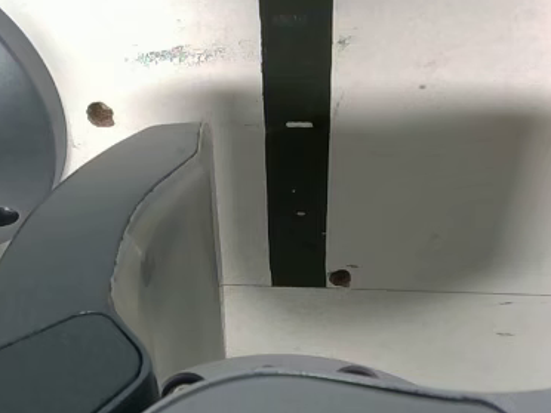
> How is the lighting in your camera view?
The light is uneven, with a bright patch towards the upper left and soft shadows across the surface.
> Determine whether pixel (182, 54) is positioned at a distance of less than 10 in from the camera.
yep
> How far is it from pixel (488, 76) over to pixel (523, 351) (inches)? No need to be exact. Use a full sentence.
Measured point to point, pixel (488, 76) and pixel (523, 351) are 5 in apart.
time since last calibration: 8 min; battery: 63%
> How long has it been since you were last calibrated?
It has been 8 minutes since the last calibration.
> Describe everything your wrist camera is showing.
A pale, scuffed surface fills most of the view, with a dark strip running down from the top edge and a thin seam crossing lower down. There are a couple of brown chips or spots on the surface. Grey parts, likely belonging to the gripper, fill the left side and the bottom edge.
> How far off is pixel (488, 76) from whoever took this picture (inches)? No need to be exact. Tell me briefly.
Measured from the camera, pixel (488, 76) is 7 in away.
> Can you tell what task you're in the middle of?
No clear task is visible; the gripper is just over a worn pale surface and isn't visibly holding anything.
